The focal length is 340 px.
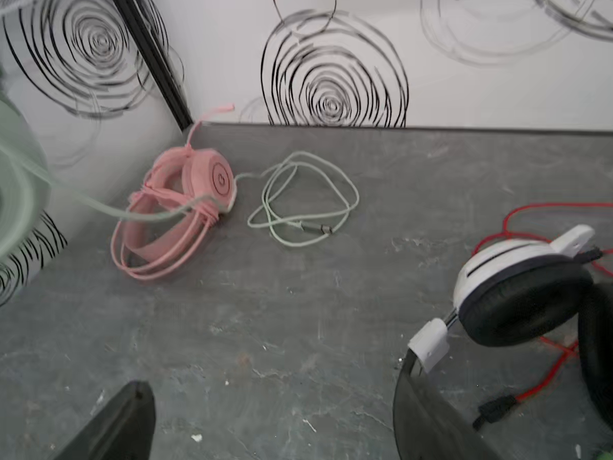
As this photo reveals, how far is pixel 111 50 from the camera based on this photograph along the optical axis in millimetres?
701

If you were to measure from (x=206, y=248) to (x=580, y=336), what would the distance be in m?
0.444

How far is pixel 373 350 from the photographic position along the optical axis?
373mm

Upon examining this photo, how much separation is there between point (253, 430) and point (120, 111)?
70.7cm

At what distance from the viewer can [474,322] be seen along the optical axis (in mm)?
302

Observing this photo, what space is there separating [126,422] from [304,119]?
717mm

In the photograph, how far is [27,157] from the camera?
0.464ft

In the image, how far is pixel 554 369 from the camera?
1.066 ft

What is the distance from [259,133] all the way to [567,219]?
0.536m

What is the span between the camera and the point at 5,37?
53.8cm

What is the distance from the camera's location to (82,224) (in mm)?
717

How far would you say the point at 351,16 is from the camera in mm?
559

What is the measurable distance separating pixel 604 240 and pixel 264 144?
52.7 centimetres

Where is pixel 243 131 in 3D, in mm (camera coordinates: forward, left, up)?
(750, 145, 209)

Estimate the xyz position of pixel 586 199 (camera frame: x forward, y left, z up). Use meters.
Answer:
(0.430, -0.320, 0.036)

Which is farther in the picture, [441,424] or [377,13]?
[377,13]

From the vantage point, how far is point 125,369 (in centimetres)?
42.5

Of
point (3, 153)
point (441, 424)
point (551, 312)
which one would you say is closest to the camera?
point (441, 424)

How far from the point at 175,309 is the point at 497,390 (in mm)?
374

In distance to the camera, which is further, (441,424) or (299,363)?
(299,363)

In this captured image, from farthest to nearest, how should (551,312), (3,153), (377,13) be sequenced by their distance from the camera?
(377,13)
(551,312)
(3,153)

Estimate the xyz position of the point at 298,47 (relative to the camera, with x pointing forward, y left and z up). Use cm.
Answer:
(63.7, 1.9, 33.2)

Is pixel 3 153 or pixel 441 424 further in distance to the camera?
pixel 3 153
